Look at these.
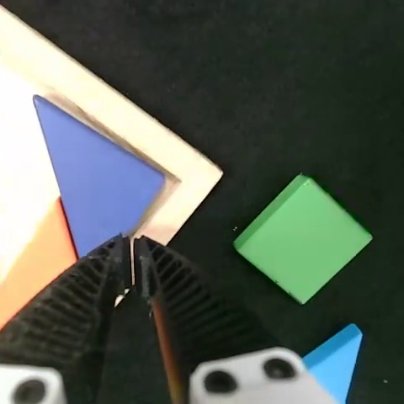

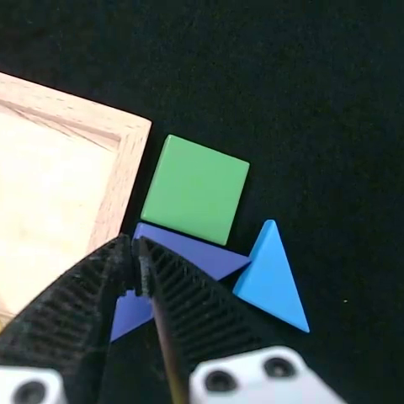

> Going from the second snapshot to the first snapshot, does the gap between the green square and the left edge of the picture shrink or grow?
Grow
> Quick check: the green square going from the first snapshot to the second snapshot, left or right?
Left
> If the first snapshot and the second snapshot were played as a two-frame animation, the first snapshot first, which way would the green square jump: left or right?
Left
